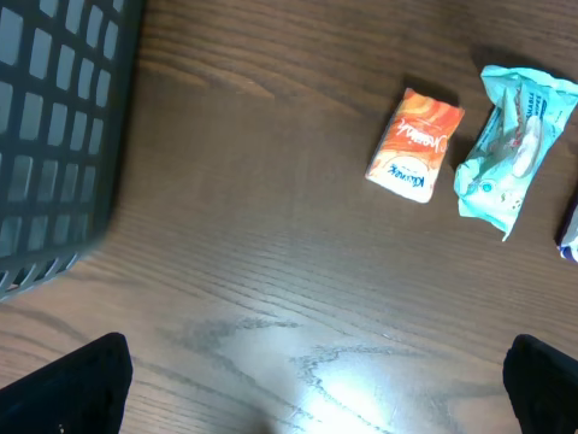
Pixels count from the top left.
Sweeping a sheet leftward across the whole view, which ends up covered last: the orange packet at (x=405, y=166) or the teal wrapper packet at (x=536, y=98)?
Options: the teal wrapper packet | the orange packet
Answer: the orange packet
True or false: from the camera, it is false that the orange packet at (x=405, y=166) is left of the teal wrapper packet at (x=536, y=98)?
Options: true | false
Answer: false
